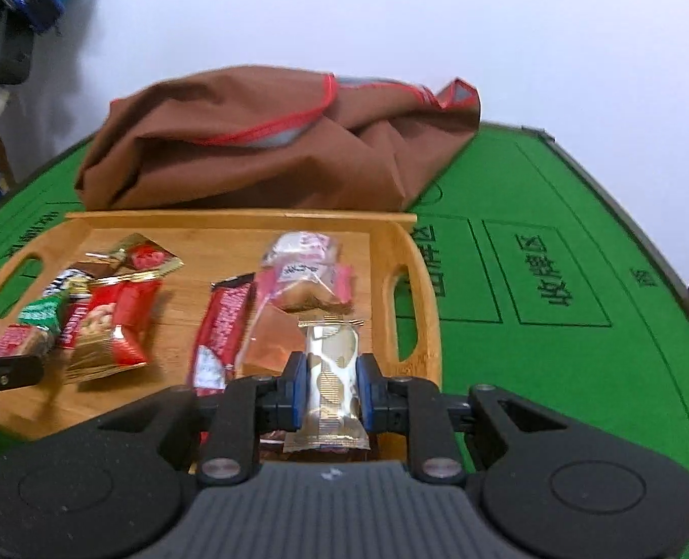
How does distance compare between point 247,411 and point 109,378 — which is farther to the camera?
point 109,378

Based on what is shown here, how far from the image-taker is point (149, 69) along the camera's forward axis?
2.224 feet

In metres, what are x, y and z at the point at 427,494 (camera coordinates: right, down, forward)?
(0.013, 0.034, 0.051)

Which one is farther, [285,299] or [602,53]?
[602,53]

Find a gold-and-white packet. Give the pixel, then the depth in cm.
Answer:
(331, 377), 13.7 cm

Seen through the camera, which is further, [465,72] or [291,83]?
[465,72]

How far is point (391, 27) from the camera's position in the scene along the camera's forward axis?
60.9 cm

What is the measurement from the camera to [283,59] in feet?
2.188

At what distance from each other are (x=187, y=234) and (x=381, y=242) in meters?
0.182

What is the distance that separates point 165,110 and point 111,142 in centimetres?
8.3

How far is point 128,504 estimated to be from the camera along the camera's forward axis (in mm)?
42

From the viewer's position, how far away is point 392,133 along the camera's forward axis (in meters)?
0.400

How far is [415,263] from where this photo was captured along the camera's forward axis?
25.6 centimetres

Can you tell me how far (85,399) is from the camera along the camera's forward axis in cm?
19.2

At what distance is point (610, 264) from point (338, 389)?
14.24 inches

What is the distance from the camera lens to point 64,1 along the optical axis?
501 mm

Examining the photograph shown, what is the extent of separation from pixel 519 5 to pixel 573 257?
56.1cm

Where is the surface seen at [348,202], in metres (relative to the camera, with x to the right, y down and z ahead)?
(0.003, -0.069, 0.332)
